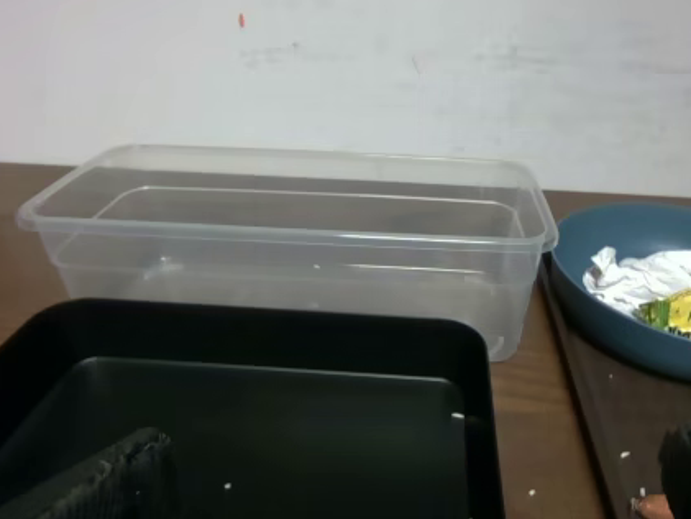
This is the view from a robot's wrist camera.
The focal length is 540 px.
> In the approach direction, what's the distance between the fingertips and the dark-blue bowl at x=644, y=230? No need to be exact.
37 cm
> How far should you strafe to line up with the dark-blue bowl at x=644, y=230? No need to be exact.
right: 20 cm
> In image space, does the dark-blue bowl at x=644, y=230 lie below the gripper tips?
no
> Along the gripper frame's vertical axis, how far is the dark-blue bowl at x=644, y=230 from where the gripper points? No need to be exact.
down: 11 cm
